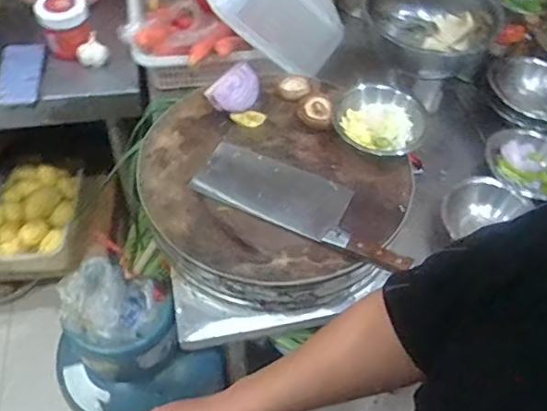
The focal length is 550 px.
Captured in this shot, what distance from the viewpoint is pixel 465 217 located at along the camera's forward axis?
0.89 metres

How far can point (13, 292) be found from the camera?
153.3 cm

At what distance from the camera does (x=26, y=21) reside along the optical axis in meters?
1.05

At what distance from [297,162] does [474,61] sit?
0.42m

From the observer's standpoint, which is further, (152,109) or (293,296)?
(152,109)

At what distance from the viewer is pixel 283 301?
79.2 centimetres

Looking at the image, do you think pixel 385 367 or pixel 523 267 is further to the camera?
pixel 385 367

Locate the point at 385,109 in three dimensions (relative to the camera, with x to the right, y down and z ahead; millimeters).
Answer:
(184, -158, 907)

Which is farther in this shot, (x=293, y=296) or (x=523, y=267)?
(x=293, y=296)

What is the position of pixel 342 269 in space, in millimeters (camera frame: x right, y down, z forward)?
(95, 88, 759)

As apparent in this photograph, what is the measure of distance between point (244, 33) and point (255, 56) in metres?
0.06

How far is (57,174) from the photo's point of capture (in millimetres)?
1428

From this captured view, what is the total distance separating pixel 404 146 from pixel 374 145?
0.158 ft

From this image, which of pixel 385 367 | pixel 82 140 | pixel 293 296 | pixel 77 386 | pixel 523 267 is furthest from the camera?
pixel 82 140

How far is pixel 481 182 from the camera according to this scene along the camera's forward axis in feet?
2.96

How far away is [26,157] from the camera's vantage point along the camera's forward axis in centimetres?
142.2

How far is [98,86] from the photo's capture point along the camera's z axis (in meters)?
1.06

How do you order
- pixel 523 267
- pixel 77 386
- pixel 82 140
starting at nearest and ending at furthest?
pixel 523 267 → pixel 77 386 → pixel 82 140

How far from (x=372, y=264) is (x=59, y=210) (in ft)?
2.97

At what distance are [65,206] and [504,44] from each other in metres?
1.06

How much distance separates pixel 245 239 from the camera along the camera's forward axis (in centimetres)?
78.0

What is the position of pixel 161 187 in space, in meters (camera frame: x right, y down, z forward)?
(-0.164, -0.026, 0.814)

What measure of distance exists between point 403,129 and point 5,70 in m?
0.73
